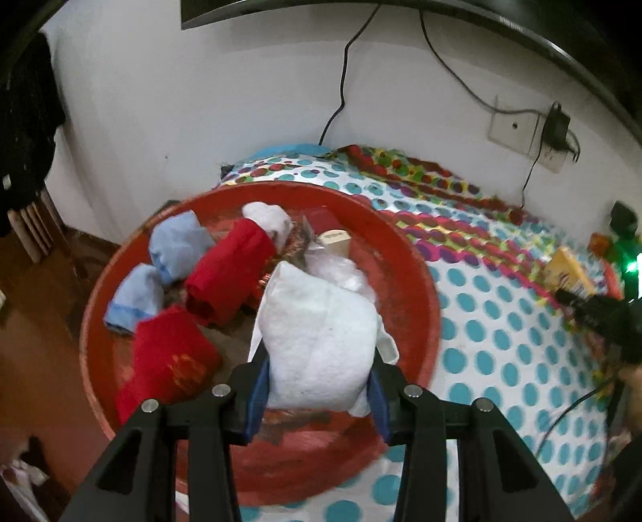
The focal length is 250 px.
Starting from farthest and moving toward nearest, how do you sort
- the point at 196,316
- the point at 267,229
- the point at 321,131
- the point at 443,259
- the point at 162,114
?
the point at 162,114 > the point at 321,131 > the point at 443,259 > the point at 267,229 > the point at 196,316

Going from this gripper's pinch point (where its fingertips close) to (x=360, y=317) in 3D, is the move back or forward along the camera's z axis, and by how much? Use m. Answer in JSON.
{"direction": "back", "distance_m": 0.031}

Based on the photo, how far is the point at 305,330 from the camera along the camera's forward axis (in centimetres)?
9.4

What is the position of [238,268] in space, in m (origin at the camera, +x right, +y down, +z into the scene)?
(-0.060, -0.006, 0.183)

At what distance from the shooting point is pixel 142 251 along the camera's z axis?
0.776 ft

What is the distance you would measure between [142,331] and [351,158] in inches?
15.64

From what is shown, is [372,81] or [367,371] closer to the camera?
[367,371]

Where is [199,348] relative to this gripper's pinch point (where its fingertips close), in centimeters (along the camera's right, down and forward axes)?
(-8.2, 1.6, 2.2)

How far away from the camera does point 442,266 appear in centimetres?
25.0

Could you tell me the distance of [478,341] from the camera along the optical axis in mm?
187

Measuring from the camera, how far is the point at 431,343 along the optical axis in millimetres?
151

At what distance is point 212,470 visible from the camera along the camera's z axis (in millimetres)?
41

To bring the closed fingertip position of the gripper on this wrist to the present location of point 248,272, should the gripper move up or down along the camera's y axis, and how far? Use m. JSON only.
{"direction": "up", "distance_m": 0.038}

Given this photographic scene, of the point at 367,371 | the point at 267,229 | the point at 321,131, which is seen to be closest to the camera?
the point at 367,371

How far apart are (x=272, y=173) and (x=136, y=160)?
23.43 inches

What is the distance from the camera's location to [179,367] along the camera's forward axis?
13.4 centimetres

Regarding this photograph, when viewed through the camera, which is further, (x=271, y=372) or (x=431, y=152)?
(x=431, y=152)

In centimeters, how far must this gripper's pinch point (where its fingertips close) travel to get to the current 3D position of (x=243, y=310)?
10.3

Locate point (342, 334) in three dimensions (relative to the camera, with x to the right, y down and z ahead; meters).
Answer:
(0.010, 0.023, 0.095)

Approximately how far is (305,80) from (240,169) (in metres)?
0.196

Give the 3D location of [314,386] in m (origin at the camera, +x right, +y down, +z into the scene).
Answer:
(-0.001, 0.043, 0.090)

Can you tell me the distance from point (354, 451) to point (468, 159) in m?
0.444

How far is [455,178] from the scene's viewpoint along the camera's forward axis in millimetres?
360

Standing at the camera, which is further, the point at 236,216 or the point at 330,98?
the point at 330,98

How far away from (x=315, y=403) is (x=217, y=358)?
106mm

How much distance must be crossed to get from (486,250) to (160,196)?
0.861 metres

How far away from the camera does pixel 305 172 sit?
1.116 ft
